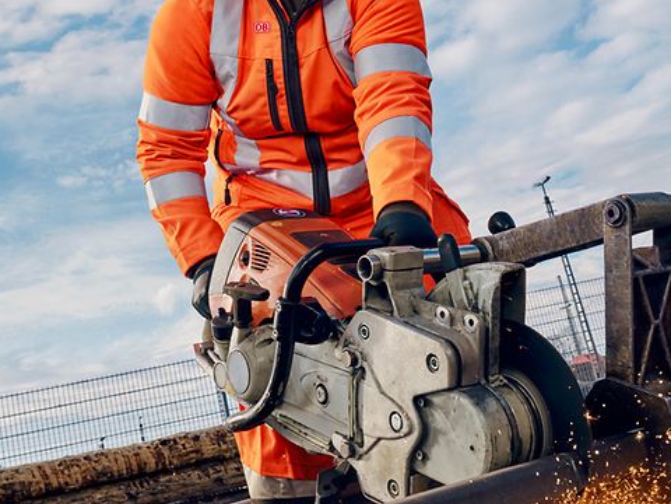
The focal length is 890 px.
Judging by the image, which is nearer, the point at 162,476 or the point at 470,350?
the point at 470,350

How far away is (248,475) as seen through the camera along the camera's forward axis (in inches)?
121

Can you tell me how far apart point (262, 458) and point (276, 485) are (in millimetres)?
93

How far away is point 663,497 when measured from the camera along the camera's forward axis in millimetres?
2154

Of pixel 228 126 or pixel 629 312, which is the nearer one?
pixel 629 312

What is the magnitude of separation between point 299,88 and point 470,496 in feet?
4.88

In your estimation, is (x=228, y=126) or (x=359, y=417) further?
(x=228, y=126)

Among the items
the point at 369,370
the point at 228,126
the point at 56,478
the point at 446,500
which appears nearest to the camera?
the point at 446,500

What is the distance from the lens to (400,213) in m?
2.40

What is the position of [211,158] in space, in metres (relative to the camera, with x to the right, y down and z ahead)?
(-0.44, -0.33, 3.14)

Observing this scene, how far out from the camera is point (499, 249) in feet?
8.55

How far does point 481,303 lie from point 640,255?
25.4 inches

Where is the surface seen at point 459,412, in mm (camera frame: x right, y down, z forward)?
(269, 343, 1966)

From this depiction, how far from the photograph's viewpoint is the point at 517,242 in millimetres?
2551

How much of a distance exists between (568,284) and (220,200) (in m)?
10.0

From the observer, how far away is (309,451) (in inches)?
102

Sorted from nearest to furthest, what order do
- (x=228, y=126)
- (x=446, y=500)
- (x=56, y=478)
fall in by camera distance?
1. (x=446, y=500)
2. (x=228, y=126)
3. (x=56, y=478)

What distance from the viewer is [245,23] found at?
2.92m

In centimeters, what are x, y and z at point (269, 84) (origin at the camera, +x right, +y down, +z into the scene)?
(-21, -54, 284)

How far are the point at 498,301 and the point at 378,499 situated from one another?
60cm

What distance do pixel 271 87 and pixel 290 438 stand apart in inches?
42.8

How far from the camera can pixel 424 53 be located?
282 centimetres

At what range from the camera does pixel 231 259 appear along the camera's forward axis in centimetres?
275
